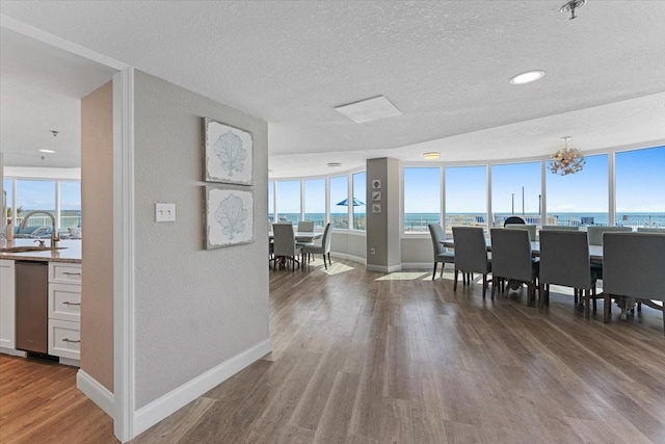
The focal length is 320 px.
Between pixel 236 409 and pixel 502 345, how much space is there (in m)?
2.31

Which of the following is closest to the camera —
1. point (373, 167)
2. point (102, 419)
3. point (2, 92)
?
point (102, 419)

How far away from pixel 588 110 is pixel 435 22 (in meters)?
3.27

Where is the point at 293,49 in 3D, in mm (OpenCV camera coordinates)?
(-194, -861, 1595)

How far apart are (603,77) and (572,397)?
6.65 feet

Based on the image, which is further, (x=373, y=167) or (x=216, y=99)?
(x=373, y=167)

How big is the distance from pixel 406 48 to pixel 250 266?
1.90 meters

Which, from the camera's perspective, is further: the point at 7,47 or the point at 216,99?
the point at 216,99

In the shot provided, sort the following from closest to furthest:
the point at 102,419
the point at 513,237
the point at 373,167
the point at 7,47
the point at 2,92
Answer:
the point at 7,47, the point at 102,419, the point at 2,92, the point at 513,237, the point at 373,167

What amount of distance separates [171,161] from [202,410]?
1.54m

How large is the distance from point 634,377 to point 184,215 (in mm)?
3333

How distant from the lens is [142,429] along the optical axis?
70.1 inches

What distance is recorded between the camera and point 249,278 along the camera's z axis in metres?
2.60

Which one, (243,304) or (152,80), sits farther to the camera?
(243,304)

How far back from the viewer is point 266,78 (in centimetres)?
192

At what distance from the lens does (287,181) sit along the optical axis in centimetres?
955

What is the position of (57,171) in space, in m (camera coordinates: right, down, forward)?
(-6.74, -1.25, 7.84)

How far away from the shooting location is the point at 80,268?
2.49m

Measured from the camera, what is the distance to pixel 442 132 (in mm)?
3232

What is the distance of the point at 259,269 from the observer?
2.70m

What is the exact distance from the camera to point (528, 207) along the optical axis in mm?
6664

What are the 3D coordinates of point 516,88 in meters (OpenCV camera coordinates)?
(1.23, -0.89, 2.13)

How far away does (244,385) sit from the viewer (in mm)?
2252
